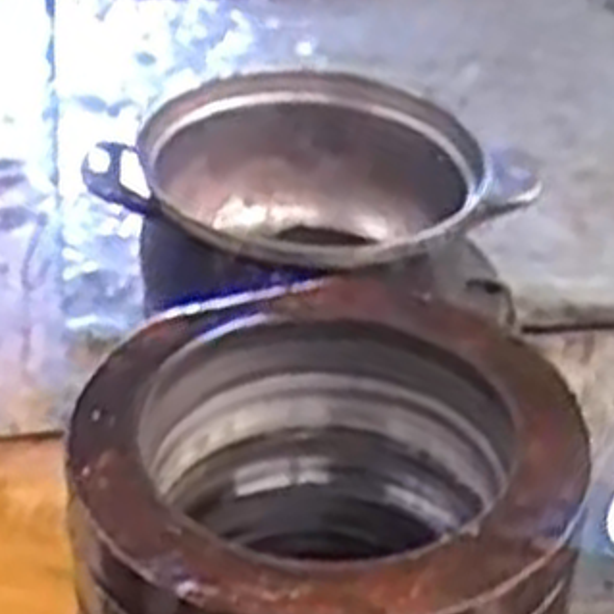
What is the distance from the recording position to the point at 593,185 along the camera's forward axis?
1511 millimetres

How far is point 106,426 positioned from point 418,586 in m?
0.159

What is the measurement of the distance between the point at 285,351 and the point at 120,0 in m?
1.303

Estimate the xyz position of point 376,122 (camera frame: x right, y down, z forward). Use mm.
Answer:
(49, -131, 1084)

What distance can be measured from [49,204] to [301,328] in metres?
0.799

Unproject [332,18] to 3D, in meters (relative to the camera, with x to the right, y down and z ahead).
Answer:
(0.029, -0.347, 1.834)

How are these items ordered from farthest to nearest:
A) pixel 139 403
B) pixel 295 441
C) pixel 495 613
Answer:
pixel 295 441 > pixel 139 403 > pixel 495 613

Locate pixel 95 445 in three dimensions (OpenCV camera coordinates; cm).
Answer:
(-9.0, 5.9, 63.7)

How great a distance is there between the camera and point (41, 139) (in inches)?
63.27

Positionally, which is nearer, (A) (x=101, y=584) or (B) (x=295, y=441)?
(A) (x=101, y=584)

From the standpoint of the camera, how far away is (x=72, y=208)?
143.0cm

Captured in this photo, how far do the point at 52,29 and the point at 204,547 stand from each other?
141.9 cm

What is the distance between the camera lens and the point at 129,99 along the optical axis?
1.599 m

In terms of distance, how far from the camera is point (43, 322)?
133.4 centimetres

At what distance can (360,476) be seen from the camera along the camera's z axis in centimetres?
76.8

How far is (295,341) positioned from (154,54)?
1076 mm

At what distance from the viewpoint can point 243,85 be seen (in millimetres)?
1077

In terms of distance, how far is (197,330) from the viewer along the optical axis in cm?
71.0

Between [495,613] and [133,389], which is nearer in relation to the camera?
[495,613]

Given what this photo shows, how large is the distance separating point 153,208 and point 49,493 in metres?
0.315

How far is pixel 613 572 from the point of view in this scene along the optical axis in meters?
1.044

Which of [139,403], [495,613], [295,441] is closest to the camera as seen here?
[495,613]
